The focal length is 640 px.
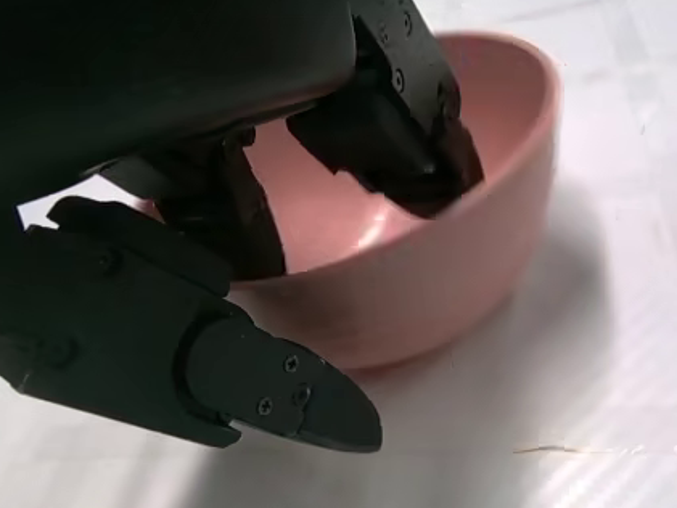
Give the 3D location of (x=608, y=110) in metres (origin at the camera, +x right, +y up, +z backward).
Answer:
(0.114, 0.061, -0.263)

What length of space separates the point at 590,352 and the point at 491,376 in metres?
0.027

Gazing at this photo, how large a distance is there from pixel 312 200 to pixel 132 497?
11.4 cm

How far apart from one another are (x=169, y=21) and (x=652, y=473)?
13.4 centimetres

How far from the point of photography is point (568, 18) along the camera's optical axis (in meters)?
0.354

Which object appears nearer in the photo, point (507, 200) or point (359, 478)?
point (507, 200)

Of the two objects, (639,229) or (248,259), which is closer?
(248,259)

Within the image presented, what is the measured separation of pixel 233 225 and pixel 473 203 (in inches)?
2.07

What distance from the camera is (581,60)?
30.7 centimetres

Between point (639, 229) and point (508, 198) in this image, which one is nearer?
point (508, 198)

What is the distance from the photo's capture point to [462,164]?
0.142m

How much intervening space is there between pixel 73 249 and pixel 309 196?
149mm

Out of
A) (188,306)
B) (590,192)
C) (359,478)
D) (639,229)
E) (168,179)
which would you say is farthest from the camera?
(590,192)

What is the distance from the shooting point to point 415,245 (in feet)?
0.435

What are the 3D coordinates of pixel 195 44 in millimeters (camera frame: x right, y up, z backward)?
(-16, 23, -71)

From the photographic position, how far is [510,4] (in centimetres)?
39.9

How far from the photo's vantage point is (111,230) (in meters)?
0.103

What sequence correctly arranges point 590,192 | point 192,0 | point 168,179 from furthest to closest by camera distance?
point 590,192, point 168,179, point 192,0

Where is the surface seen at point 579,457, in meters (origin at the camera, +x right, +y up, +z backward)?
(0.056, -0.048, -0.147)

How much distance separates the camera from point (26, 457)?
0.690ft

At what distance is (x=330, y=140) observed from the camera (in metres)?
0.130

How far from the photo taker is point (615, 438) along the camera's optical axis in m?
0.147

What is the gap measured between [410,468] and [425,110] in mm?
89
